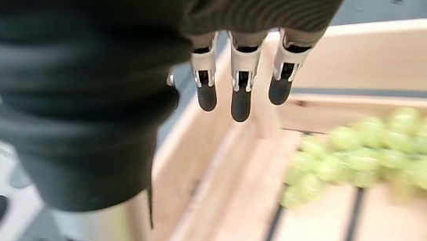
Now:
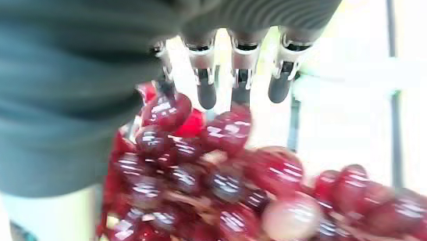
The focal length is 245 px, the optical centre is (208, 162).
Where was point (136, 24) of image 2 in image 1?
on the gripper
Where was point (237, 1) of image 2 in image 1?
on the gripper
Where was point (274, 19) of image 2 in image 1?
on the gripper
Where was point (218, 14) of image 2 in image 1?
on the gripper
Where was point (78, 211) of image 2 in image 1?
on the gripper
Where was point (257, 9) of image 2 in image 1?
on the gripper
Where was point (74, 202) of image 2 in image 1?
on the gripper
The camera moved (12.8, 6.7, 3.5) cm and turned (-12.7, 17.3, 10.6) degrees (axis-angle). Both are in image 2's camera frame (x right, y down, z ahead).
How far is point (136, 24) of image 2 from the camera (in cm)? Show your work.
Same point in image 1: it moves with the camera, so can't triangulate
Estimated depth ≈ 4.7 cm
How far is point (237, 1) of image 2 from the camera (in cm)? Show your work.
Same point in image 1: it moves with the camera, so can't triangulate
Estimated depth ≈ 6.5 cm
